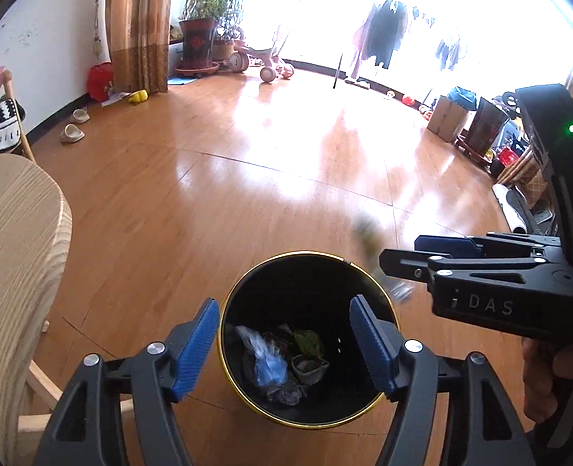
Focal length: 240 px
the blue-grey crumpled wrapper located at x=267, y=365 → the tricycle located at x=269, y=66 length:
218 cm
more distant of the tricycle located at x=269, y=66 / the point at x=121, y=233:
the tricycle located at x=269, y=66
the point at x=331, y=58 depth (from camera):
219 cm
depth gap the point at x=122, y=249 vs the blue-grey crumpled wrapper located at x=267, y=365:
16 cm
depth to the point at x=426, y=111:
208 cm
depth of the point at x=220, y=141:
98 cm
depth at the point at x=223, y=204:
73 cm
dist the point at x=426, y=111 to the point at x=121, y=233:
290 cm
